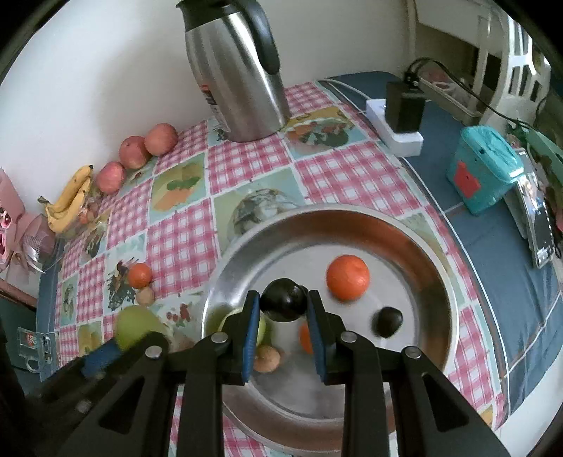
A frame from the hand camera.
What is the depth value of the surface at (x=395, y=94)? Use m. Estimated at 0.186 m.
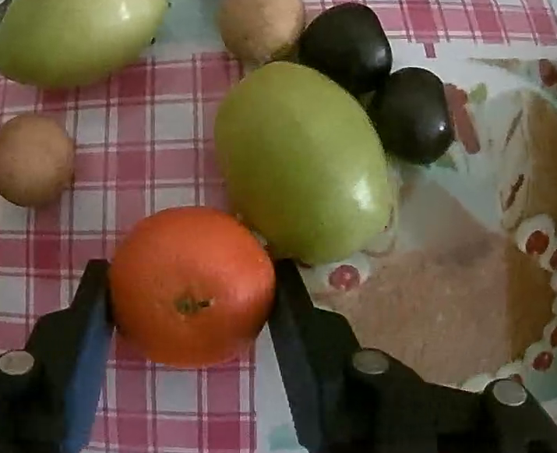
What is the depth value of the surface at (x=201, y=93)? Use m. Estimated at 0.138 m.
